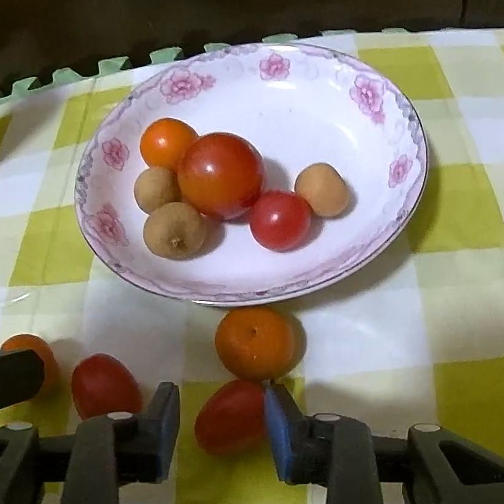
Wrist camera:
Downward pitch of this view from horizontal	57 deg
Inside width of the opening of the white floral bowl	0.18m
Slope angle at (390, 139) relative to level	48 deg
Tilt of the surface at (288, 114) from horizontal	8 deg
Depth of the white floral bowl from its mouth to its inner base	0.03m
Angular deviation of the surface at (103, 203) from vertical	43 deg
